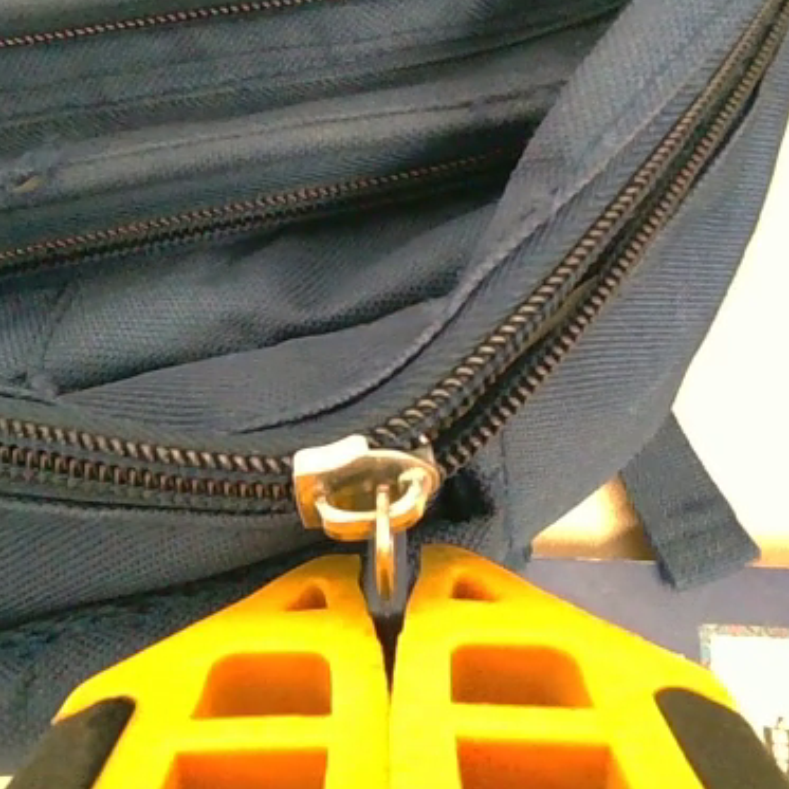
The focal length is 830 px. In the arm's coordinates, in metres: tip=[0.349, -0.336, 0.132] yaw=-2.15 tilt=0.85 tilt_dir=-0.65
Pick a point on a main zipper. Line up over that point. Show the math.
Main zipper: pixel (629, 195)
Spot straight below the gripper: (348, 615)
Error right in the image ~ 0.029 m
Error up in the image ~ 0.047 m
Image right, in the arm's axes = (cos(yaw), sin(yaw)) = (cos(-2.15), sin(-2.15)) = (-0.547, -0.837)
Image up, in the arm's axes = (-sin(yaw), cos(yaw)) = (0.837, -0.547)
Move = error right * image right + error up * image up = 0.029 * (-0.547, -0.837) + 0.047 * (0.837, -0.547) = (0.023, -0.050) m
Target = tip + move = (0.349, -0.336) + (0.023, -0.050) = (0.372, -0.386) m
Distance to move = sqrt(0.023**2 + (-0.050)**2) = 0.055 m
Lined up to begin with (within 0.02 m)? 0.055 >= 0.02, so no
